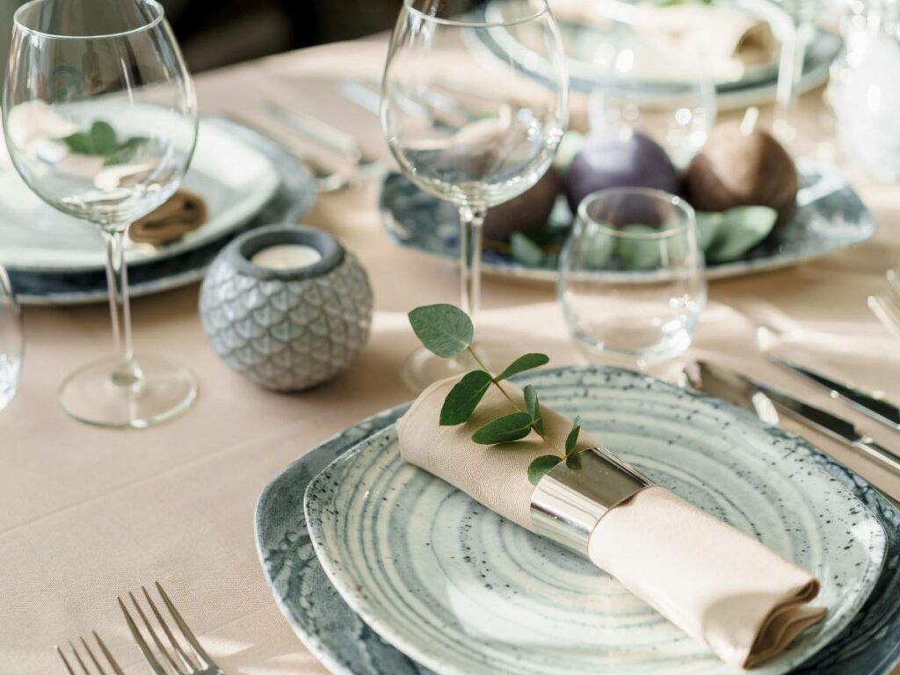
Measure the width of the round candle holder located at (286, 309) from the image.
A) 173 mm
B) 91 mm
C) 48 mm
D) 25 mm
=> B
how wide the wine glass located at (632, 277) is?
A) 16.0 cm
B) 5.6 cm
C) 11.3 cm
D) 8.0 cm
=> D
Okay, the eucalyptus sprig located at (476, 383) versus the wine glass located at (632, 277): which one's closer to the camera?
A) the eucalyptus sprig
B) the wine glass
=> A
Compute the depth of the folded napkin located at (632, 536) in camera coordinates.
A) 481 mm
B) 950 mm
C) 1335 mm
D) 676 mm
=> D
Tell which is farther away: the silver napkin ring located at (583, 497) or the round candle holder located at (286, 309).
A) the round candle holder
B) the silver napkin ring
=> A
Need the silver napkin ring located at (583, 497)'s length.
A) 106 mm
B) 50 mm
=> B
